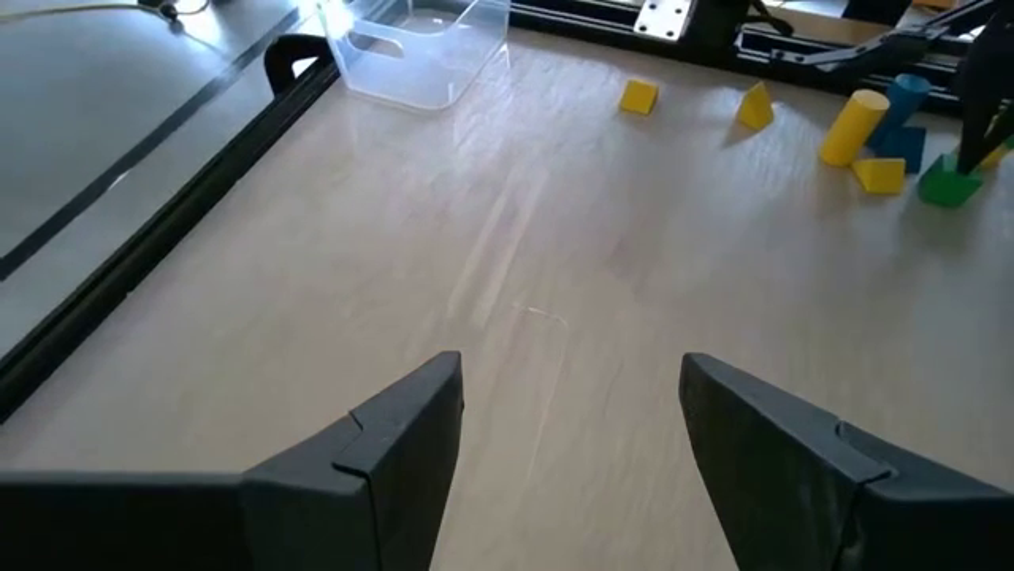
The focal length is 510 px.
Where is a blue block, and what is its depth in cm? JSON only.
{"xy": [903, 145], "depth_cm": 45.8}
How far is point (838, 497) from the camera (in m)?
0.06
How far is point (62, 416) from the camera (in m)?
0.32
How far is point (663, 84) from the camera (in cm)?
53.3
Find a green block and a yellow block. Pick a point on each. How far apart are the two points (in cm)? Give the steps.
Green block: at (948, 187), depth ≈ 43.2 cm
Yellow block: at (867, 103), depth ≈ 42.8 cm
Gap in the image plane ≈ 10.0 cm
Depth gap = 43.2 − 42.8 = 0.4 cm
Total distance = √(gap in the image plane² + depth gap²) = √(10.0² + 0.4²) = 10.0 cm
